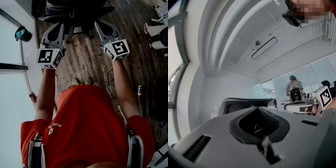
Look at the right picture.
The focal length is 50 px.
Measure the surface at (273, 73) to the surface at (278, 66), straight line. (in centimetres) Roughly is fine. 56 cm
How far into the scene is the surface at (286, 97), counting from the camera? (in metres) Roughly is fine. 2.12 m
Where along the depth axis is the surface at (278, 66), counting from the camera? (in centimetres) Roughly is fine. 266 cm
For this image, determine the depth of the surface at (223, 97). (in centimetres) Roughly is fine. 200 cm
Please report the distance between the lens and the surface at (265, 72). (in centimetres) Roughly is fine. 341 cm
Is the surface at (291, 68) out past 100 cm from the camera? yes
